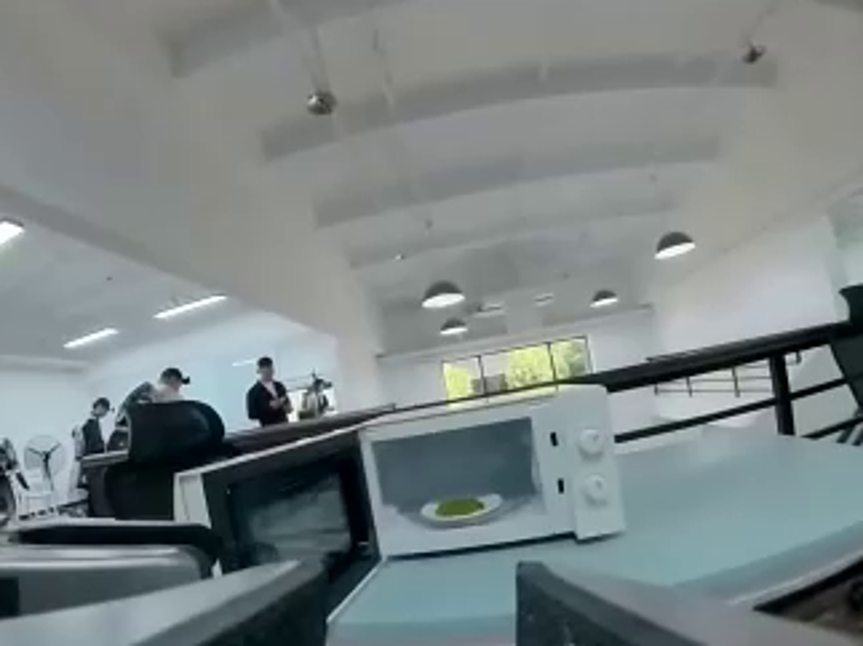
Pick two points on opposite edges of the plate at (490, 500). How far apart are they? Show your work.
True span ≈ 14.6 cm
Edges: (424, 517), (500, 505)
Apparent span = √((500 − 424)² + (517 − 505)²) = 77 px
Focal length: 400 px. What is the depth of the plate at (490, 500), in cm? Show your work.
Distance = focal length × true span / apparent span = 400 × 14.6 / 77 = 75.8 cm
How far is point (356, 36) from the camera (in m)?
2.52
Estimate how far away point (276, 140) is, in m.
3.53
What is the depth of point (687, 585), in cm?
41.7
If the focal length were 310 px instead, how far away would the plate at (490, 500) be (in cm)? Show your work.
Distance = focal length × true span / apparent span = 310 × 14.6 / 77 = 58.8 cm
